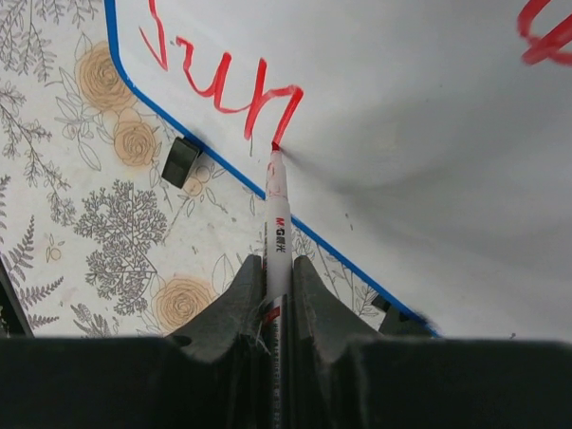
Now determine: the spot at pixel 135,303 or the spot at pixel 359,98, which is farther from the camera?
The spot at pixel 135,303
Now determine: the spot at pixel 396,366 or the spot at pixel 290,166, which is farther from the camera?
The spot at pixel 290,166
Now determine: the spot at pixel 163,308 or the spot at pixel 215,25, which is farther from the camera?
The spot at pixel 163,308
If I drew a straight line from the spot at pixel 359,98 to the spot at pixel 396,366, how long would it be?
4.7 inches
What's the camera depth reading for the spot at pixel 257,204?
9.6 inches
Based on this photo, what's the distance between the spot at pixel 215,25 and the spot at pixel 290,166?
2.6 inches
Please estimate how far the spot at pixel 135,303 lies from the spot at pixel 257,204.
4.0 inches
